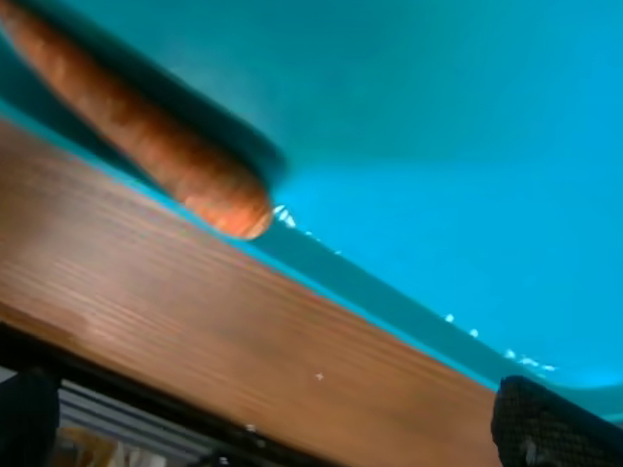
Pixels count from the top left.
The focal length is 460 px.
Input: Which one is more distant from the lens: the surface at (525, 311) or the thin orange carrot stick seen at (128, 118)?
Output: the surface at (525, 311)
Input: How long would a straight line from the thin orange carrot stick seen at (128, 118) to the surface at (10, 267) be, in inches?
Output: 5.8 inches
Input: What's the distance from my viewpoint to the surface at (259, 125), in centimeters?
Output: 18.3 centimeters
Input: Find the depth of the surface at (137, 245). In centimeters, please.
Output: 23.0 centimeters
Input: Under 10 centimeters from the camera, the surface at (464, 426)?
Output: no
